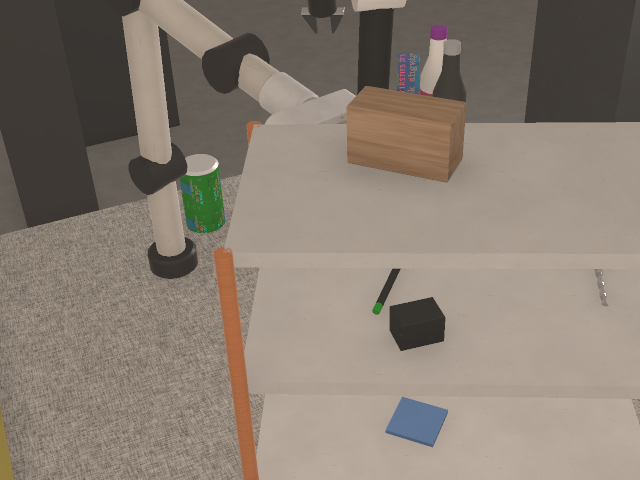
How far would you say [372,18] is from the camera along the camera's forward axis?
4.060ft

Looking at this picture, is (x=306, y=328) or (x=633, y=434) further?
(x=633, y=434)

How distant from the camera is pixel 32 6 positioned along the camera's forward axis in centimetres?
237.3

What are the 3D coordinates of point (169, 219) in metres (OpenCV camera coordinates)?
(-0.228, -0.031, 1.324)

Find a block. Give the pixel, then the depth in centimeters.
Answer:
(417, 323), 77.5 centimeters

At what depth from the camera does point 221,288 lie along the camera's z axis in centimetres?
69.7

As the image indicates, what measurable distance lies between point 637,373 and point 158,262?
0.80 metres

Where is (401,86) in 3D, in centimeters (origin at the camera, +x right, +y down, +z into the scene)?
(14.6, -27.5, 156.4)

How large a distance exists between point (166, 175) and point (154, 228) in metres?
0.11

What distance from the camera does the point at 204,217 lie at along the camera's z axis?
1.44m

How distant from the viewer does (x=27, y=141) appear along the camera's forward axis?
2.57 metres

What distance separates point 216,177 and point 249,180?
0.66 m

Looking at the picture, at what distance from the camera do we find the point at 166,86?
314.2 centimetres

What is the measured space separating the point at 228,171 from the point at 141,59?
1805 millimetres

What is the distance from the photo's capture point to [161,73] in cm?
119.4

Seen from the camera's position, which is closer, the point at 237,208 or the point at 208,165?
the point at 237,208

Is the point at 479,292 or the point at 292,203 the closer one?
the point at 292,203

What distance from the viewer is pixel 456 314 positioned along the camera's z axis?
2.718 ft

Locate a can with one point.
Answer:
[202,194]
